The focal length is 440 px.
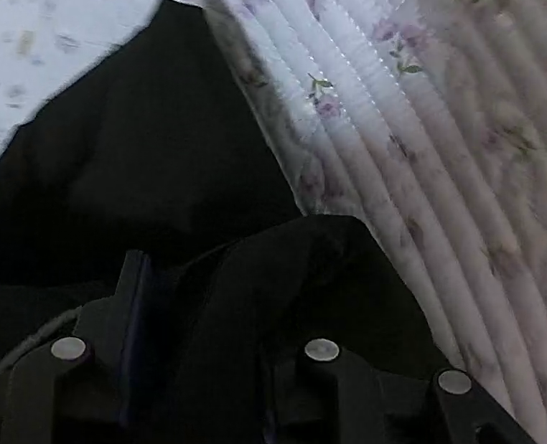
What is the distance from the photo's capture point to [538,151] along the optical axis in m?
0.10

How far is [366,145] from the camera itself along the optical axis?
13.1 centimetres

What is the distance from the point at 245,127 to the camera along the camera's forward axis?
14.3cm

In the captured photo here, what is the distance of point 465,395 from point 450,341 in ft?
0.16

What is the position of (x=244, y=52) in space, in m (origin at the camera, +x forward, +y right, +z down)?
(0.145, -0.009, -0.058)

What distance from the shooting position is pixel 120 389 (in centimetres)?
7.9

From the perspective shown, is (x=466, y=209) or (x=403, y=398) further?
(x=466, y=209)

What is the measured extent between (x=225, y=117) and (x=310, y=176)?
1.36 inches

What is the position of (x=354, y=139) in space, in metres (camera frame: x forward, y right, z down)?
(0.132, 0.025, -0.024)

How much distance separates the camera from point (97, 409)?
7.4cm

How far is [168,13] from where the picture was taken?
5.83 inches

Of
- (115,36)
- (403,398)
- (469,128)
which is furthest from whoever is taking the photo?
(115,36)

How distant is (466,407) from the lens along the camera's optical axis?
76mm

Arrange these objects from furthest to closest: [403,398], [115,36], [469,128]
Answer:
[115,36]
[469,128]
[403,398]

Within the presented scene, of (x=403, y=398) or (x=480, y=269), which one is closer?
(x=403, y=398)

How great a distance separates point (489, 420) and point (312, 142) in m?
0.10

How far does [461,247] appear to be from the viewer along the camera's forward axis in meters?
0.12

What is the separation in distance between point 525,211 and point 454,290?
0.101 ft

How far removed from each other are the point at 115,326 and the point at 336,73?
0.10 metres

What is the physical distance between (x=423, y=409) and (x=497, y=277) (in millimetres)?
51

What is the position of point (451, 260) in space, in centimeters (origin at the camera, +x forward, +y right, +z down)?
(12.2, 5.2, 1.2)

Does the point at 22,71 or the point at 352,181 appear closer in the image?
the point at 352,181

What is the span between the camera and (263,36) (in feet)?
0.46
